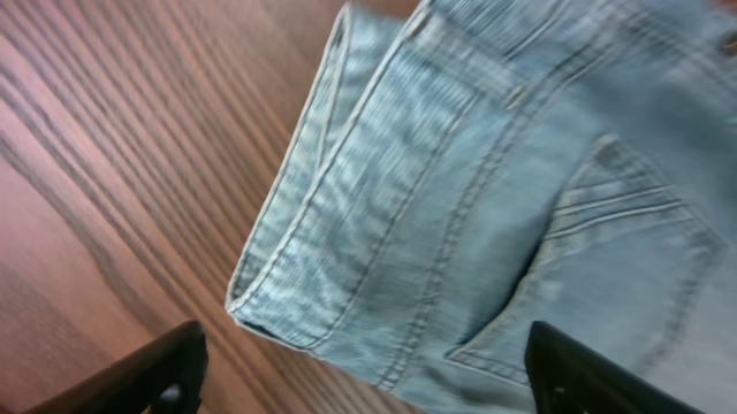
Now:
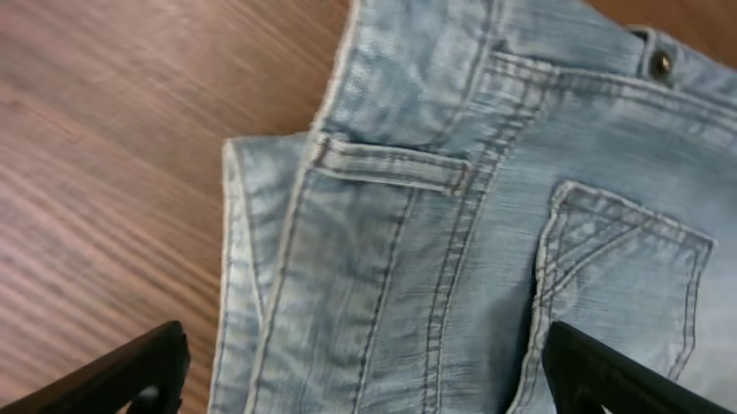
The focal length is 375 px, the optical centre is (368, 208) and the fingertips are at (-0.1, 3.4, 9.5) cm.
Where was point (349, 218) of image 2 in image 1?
[420, 93]
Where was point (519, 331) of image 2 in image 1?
[524, 259]
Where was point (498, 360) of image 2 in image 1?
[499, 279]
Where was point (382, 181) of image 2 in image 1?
[455, 73]
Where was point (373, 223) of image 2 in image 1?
[437, 106]
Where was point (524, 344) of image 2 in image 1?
[526, 268]
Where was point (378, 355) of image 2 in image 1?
[405, 225]
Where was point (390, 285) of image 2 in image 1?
[433, 166]
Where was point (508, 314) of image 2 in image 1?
[519, 242]
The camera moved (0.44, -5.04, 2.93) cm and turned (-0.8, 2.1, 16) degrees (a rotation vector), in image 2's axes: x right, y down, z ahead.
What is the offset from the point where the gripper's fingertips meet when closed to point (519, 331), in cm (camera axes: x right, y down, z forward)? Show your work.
In image 1: (524, 259)
Lens distortion: small
Corrected for the turn = (524, 259) rotated by (0.8, -2.1, -16) degrees = (515, 211)
Parallax in y = 211 - 331 = -120 px
Pixels from centre = 211 - 208 = 3 px
Depth = (focal length * move down - pixels from centre * move ahead) / parallax = (375 * (-5.04) - 3 * 2.93) / (-120) = (-1890 - 8.79) / (-120) = -1898.79 / (-120) = 15.8 cm
Right of the camera = (x - centre x) * depth / focal length = (519 - 368) * 15.8 / 375 = 6.4 cm
Down from the camera = (y - centre y) * depth / focal length = (331 - 208) * 15.8 / 375 = 5.2 cm
Offset = (right, down, depth) - fingertips = (6.4, 5.2, 15.8) - (-0.1, 3.4, 9.5) = (6.5, 1.8, 6.3) cm
If I closed now, would that point be between the fingertips? no
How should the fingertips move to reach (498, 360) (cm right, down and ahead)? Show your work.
In image 1: (499, 279)
Lens distortion: small
Corrected for the turn = (499, 279) rotated by (0.8, -2.1, -16) degrees = (497, 236)
Parallax in y = 236 - 360 = -124 px
Pixels from centre = 236 - 208 = 28 px
Depth = (focal length * move down - pixels from centre * move ahead) / parallax = (375 * (-5.04) - 28 * 2.93) / (-124) = (-1890 - 82.04) / (-124) = -1972.04 / (-124) = 15.9 cm
Right of the camera = (x - centre x) * depth / focal length = (498 - 368) * 15.9 / 375 = 5.5 cm
Down from the camera = (y - centre y) * depth / focal length = (360 - 208) * 15.9 / 375 = 6.4 cm
Offset = (right, down, depth) - fingertips = (5.5, 6.4, 15.9) - (-0.1, 3.4, 9.5) = (5.6, 3.0, 6.4) cm
If I closed now, would that point be between the fingertips? no
